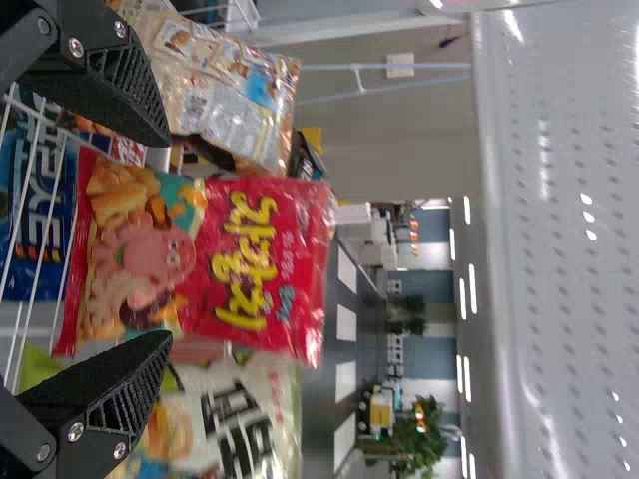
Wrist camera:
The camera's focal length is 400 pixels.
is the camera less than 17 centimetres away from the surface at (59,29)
yes
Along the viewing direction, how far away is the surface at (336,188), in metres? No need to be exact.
2.22
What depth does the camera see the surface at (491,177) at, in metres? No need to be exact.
0.36
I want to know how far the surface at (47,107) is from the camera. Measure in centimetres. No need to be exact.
36
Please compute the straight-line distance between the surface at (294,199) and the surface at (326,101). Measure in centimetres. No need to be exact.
155
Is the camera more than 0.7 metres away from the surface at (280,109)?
no
